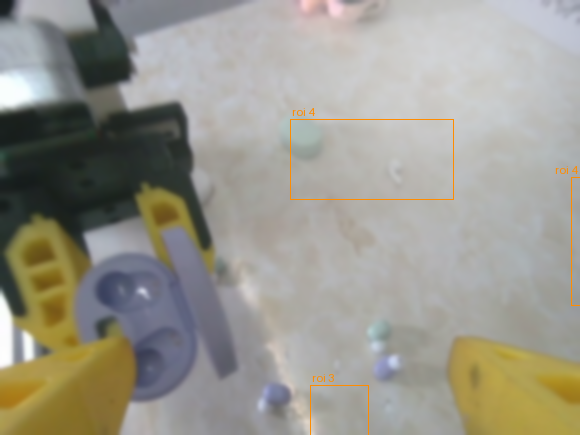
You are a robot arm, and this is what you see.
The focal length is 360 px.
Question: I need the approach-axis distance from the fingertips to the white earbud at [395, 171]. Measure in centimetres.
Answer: approximately 32.1 cm

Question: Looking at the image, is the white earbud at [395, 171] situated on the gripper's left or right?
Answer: right

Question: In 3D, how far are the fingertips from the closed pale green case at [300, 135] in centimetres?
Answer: approximately 35.1 cm

